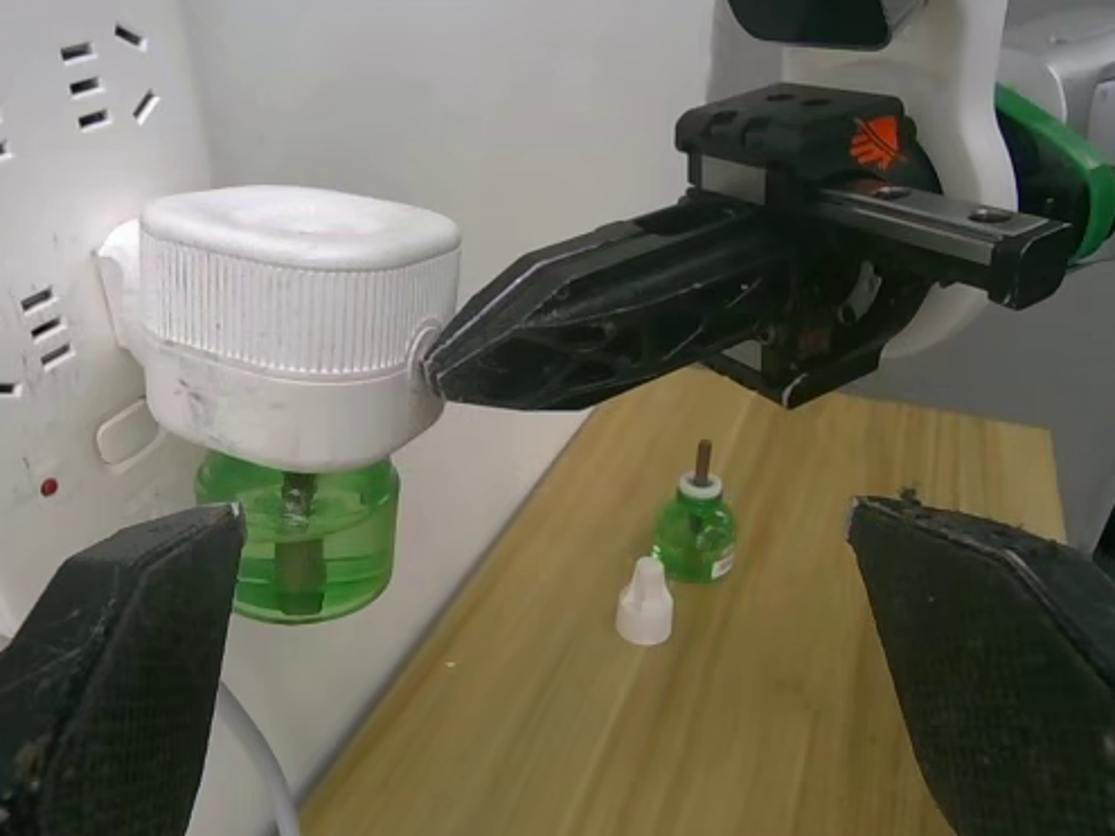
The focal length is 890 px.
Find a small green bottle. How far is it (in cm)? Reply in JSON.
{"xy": [697, 519], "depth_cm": 44.8}
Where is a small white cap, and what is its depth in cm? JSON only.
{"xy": [647, 609], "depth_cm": 42.5}
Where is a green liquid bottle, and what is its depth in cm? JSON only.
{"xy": [316, 559], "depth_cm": 17.4}
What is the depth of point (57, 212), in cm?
17.6
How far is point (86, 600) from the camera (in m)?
0.07
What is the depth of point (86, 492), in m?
0.19
